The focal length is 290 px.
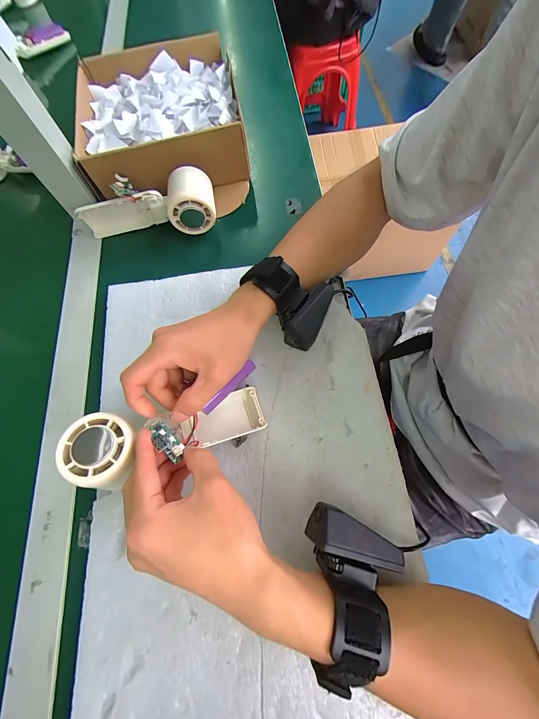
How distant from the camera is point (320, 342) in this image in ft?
1.008

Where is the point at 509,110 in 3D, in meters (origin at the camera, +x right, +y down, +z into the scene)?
(0.171, -0.178, 0.208)

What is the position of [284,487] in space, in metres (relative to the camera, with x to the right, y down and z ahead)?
(0.013, 0.117, 0.266)

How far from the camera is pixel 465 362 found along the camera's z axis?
26.4 cm

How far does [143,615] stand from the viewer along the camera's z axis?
0.234 m

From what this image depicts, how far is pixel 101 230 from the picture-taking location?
0.377m

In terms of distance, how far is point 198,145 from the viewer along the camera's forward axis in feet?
1.127

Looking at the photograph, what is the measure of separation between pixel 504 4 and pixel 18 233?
192.5cm

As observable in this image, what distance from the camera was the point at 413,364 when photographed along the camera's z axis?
44.5 cm

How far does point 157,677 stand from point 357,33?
5.436ft

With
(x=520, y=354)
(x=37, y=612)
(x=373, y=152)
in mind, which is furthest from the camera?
(x=373, y=152)

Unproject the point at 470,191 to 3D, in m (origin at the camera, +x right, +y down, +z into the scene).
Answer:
(0.190, -0.159, 0.275)

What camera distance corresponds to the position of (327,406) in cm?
28.5

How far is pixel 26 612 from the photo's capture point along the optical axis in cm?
24.9

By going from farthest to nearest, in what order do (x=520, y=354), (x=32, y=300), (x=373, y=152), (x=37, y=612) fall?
(x=373, y=152)
(x=32, y=300)
(x=37, y=612)
(x=520, y=354)

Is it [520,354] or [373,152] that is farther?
[373,152]

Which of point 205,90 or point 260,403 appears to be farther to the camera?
point 205,90

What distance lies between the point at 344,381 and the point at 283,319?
0.282 feet

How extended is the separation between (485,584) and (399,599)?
0.956 meters

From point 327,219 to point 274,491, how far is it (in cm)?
26.9

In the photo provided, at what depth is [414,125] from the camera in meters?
0.276

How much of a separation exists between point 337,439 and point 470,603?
5.74 inches

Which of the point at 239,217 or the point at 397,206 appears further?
the point at 239,217
